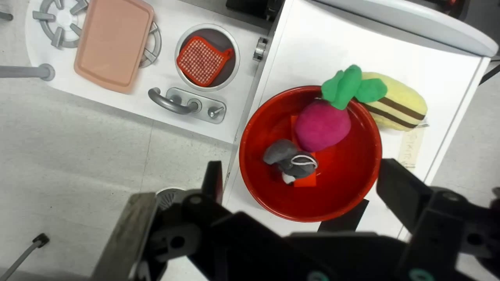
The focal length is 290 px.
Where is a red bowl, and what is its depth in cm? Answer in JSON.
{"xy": [339, 191], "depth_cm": 36.1}
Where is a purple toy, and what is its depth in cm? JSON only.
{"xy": [322, 125], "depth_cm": 30.4}
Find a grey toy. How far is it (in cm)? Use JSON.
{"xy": [281, 151], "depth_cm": 33.7}
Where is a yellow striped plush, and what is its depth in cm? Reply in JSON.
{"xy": [406, 94], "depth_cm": 31.6}
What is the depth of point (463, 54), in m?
0.348
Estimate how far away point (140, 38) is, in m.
0.701
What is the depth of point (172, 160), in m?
1.298
